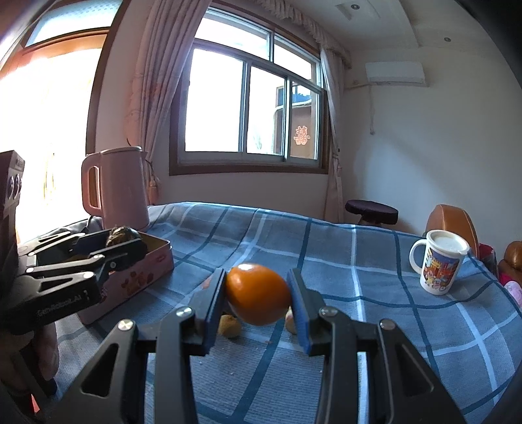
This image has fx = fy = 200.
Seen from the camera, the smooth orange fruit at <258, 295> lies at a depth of 0.096 meters.
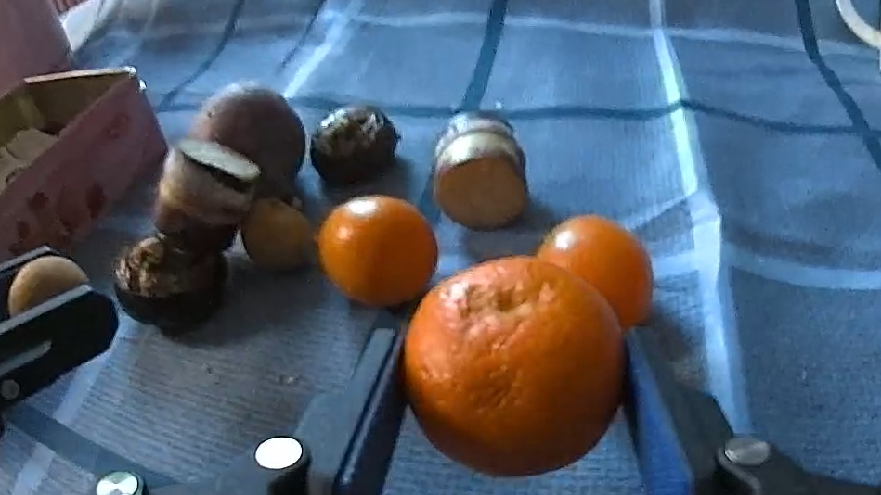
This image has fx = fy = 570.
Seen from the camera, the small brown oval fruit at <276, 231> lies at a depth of 0.187 meters.
